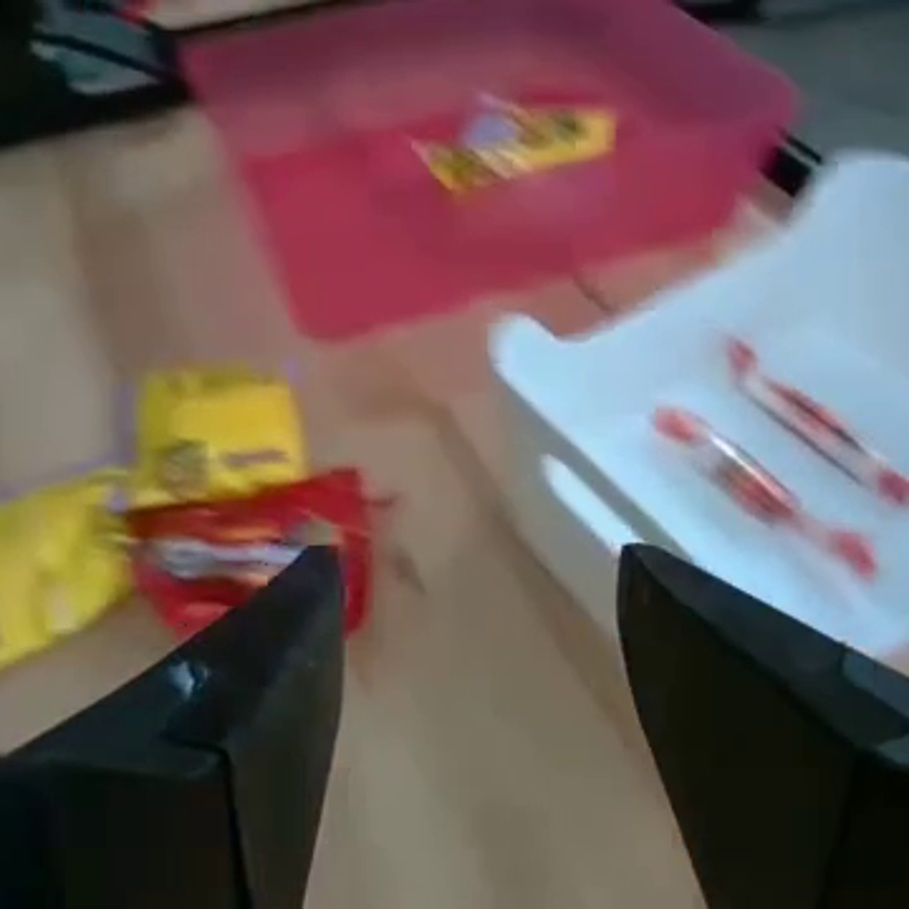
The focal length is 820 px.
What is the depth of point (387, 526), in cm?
30.4
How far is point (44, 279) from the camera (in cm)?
40.6
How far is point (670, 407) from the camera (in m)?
0.324
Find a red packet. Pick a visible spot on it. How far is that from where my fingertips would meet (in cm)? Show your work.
Where the fingertips would meet: at (504, 591), depth ≈ 10.9 cm
Red packet: at (213, 546), depth ≈ 27.4 cm
Forward = object depth − fingertip depth = 27.4 − 10.9 = 16.5 cm
Right of the fingertips ≈ -8.1 cm
Down from the fingertips ≈ 1.3 cm
Distance = √(forward² + right² + down²) = √(16.5² + (-8.1)² + 1.3²) = 18.4 cm
